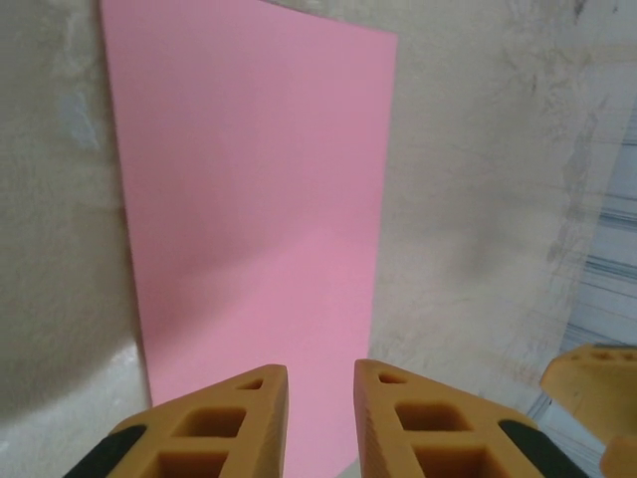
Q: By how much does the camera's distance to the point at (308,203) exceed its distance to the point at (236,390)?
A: approx. 5.1 cm
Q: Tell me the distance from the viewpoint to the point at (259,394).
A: approx. 7.4 cm
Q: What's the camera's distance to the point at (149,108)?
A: approx. 8.5 cm
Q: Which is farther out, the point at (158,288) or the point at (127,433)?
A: the point at (158,288)
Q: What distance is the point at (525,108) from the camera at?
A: approx. 23.6 cm
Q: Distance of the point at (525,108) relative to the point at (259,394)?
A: approx. 24.0 cm
